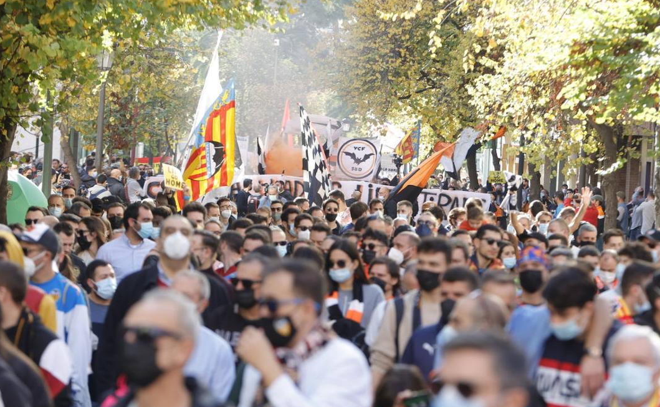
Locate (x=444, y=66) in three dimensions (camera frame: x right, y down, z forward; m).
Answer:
(3.49, -4.19, 76.10)

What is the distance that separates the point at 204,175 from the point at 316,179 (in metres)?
6.17

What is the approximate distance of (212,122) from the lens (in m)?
35.1

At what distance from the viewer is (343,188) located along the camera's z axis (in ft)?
166

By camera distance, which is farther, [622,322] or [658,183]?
[658,183]

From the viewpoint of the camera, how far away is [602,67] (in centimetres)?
3523

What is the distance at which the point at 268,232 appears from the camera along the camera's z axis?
20933 mm

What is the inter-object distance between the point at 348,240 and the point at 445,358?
1025 cm

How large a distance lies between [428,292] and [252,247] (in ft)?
16.5

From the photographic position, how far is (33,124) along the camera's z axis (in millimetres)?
29502

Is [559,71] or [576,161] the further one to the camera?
[576,161]

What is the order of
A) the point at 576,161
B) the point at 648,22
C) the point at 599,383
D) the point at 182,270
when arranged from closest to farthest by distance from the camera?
1. the point at 599,383
2. the point at 182,270
3. the point at 648,22
4. the point at 576,161

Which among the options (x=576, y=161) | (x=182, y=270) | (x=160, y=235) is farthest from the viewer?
(x=576, y=161)

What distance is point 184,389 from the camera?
7964 millimetres

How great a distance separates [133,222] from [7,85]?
645 cm

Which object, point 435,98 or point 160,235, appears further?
point 435,98

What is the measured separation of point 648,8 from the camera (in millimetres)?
33012

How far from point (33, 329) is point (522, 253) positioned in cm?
831

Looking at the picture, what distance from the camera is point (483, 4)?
127 feet

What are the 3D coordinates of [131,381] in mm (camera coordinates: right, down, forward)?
(-629, 562, 7873)

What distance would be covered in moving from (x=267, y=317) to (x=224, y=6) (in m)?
18.9

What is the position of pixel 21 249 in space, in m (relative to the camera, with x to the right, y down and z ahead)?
(-1.82, 0.27, 14.68)

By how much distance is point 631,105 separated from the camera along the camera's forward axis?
3420 centimetres
